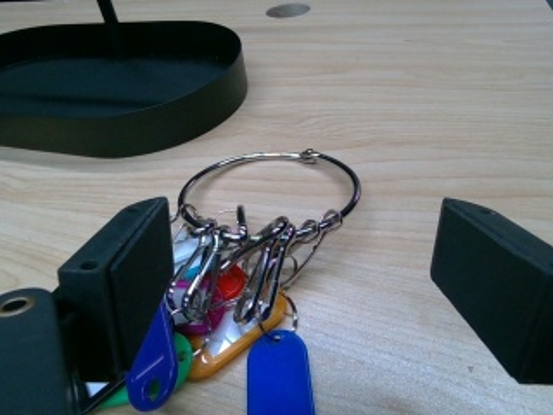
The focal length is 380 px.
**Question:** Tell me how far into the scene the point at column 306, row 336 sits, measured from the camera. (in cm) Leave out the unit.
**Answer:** 14

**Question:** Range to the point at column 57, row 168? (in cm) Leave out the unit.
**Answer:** 24

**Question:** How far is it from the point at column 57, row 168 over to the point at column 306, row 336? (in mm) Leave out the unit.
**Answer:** 195

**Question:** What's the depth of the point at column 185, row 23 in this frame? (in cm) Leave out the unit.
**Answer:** 32

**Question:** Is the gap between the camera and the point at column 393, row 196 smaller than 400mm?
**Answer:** yes

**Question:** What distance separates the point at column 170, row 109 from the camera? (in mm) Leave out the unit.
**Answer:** 224

